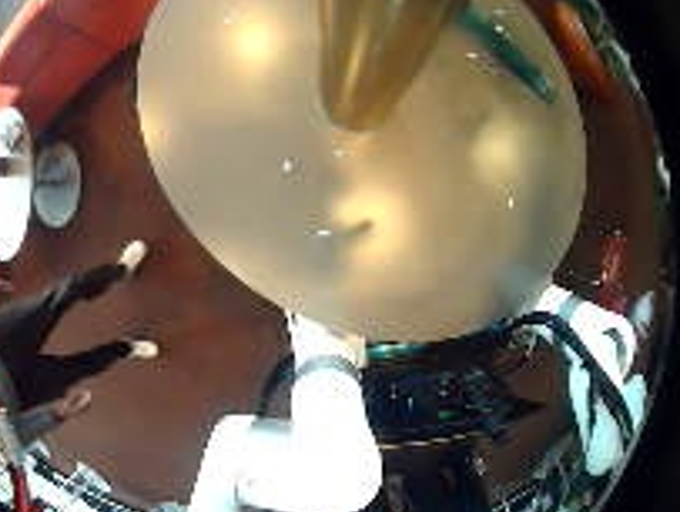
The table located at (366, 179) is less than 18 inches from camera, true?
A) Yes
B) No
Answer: A) Yes
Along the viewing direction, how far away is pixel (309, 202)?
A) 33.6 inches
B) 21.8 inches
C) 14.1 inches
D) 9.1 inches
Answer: C) 14.1 inches
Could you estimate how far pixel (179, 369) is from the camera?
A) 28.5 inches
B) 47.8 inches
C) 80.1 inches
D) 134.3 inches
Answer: B) 47.8 inches
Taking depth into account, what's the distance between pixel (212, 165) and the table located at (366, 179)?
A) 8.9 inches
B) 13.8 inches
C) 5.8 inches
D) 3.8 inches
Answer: A) 8.9 inches
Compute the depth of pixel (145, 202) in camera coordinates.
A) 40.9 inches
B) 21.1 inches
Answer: A) 40.9 inches
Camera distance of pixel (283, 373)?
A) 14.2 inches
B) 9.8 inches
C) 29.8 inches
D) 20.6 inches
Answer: D) 20.6 inches
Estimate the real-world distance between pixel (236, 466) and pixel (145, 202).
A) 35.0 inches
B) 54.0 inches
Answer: B) 54.0 inches
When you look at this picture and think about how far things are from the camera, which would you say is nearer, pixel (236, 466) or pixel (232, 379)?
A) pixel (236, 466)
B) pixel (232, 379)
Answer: A) pixel (236, 466)
